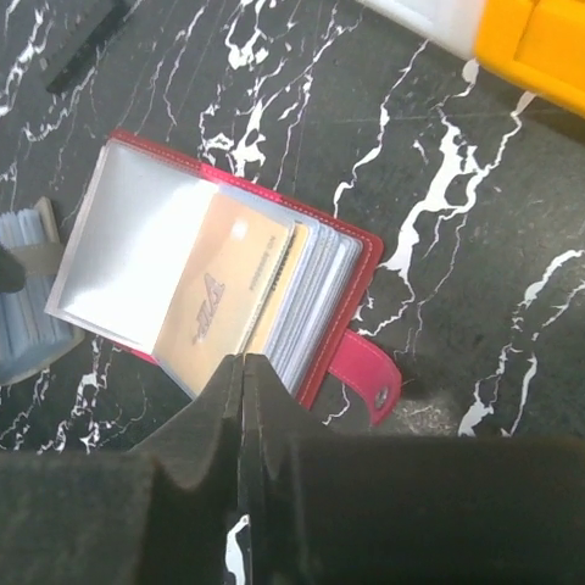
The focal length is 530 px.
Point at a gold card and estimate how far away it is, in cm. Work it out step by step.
Pixel: (240, 244)
Edge pixels: (184, 386), (254, 210)
Apparent size = sqrt((254 - 184)**2 + (386 - 210)**2) = 189 px
True size ~ 8.6 cm
Distance from the camera = focal length * true size / apparent size = 530 * 8.6 / 189 = 24.1 cm
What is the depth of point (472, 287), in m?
0.21
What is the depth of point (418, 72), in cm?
22.0
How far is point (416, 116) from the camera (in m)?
0.22
